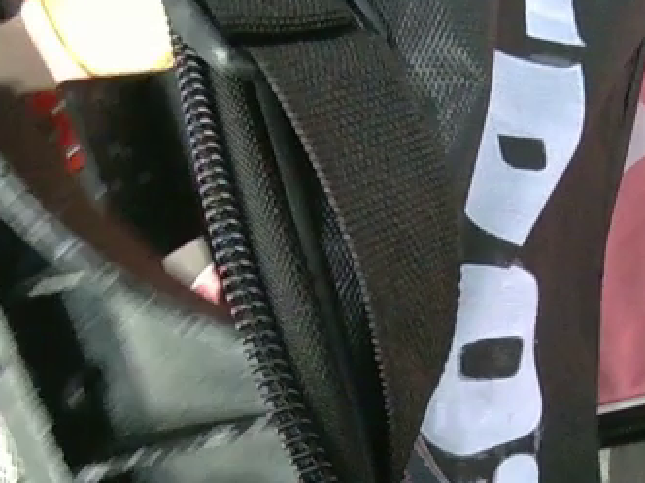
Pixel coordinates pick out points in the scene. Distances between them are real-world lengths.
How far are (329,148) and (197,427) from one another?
8.9cm

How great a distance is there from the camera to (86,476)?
15.7cm

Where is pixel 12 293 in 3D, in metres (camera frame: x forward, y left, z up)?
(0.157, 0.061, -0.011)

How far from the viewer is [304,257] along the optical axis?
8.9cm

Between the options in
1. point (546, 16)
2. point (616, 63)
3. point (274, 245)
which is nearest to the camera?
point (274, 245)

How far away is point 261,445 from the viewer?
15.8cm

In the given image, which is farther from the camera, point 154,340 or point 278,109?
point 154,340

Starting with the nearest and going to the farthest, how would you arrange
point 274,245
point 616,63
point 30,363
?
point 274,245 < point 30,363 < point 616,63

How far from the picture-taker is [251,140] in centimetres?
8.7

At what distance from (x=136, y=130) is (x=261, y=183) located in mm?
133

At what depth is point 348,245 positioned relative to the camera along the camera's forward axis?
9.3cm

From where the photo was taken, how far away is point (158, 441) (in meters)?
0.162

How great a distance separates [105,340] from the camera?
16.0 cm

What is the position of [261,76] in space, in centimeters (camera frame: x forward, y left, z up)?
(8.8, 0.7, 1.8)

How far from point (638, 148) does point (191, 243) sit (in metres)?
0.154

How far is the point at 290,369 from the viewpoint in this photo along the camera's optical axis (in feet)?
0.286

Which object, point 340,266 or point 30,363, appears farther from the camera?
point 30,363

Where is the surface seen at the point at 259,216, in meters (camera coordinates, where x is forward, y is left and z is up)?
(0.087, 0.007, 0.003)

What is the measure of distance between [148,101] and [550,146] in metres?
0.112

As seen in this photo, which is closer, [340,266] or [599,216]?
[340,266]

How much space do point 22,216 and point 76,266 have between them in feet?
0.044

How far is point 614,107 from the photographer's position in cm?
24.1
